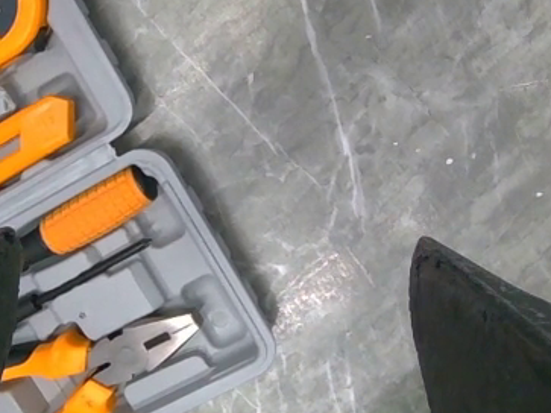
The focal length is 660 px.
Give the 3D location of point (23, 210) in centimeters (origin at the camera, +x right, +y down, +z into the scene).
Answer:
(-11.7, 0.2, 29.8)

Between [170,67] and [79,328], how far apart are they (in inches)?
5.36

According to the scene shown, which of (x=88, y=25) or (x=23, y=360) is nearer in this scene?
(x=88, y=25)

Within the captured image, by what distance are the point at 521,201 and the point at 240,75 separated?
143mm

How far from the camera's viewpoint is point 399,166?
12.10 inches

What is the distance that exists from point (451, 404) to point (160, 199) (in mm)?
207

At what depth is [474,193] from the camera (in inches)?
12.20

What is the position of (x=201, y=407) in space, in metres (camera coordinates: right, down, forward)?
(-0.039, 0.104, 0.344)

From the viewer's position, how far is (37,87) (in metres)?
0.297

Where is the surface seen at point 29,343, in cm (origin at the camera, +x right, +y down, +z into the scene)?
(-12.2, 6.8, 32.2)

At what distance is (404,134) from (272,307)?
106mm

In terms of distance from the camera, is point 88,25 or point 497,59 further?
point 497,59

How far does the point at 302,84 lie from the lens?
299 mm

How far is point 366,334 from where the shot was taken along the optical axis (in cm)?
33.0

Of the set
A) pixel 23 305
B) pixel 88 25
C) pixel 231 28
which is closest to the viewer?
pixel 88 25

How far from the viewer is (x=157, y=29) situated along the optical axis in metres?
0.294

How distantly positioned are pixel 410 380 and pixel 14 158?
0.219 metres

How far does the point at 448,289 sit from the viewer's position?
0.123 metres

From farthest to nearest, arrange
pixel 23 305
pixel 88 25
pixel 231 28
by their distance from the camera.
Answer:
pixel 23 305
pixel 231 28
pixel 88 25

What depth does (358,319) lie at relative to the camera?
328mm

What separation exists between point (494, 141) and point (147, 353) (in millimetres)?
189

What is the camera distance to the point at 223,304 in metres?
0.320

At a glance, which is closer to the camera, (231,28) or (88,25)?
(88,25)
